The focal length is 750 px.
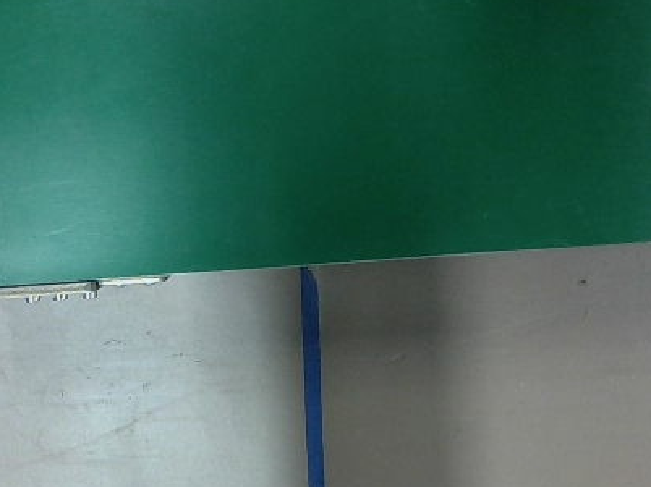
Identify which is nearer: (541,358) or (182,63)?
(182,63)

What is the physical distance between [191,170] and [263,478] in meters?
0.202

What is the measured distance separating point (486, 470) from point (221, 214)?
236 millimetres

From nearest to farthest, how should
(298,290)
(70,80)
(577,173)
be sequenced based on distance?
(70,80)
(577,173)
(298,290)

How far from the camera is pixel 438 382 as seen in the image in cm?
45.3

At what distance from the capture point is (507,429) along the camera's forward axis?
0.460 metres

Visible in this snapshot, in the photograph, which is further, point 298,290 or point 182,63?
point 298,290

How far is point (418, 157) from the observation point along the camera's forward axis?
1.202ft

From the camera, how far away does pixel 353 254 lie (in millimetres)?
366

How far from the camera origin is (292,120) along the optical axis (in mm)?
360

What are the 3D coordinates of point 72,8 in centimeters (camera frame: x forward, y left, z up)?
(34.5, 11.7, 10.8)

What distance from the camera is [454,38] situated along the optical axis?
1.192 feet

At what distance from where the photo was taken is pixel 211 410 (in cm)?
44.2

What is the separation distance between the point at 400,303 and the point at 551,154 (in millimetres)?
124

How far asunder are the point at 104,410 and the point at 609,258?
31.1 cm

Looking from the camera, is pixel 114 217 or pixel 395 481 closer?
pixel 114 217

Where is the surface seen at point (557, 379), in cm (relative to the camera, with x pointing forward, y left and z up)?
(45.9, -13.9, -8.2)

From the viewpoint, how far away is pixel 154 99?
353mm

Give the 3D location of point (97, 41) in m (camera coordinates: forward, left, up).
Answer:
(0.348, 0.106, 0.094)

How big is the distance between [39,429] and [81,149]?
0.186m

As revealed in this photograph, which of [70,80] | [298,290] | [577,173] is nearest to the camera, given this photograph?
[70,80]

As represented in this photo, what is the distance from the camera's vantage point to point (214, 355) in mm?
439

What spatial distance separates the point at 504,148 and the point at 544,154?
0.020 metres
